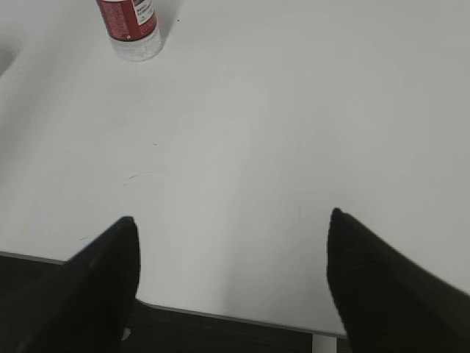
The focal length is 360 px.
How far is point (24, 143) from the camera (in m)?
0.404
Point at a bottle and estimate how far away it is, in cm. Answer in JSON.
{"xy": [131, 23], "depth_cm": 42.0}
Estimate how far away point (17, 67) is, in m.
0.471
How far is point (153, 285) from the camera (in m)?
0.317
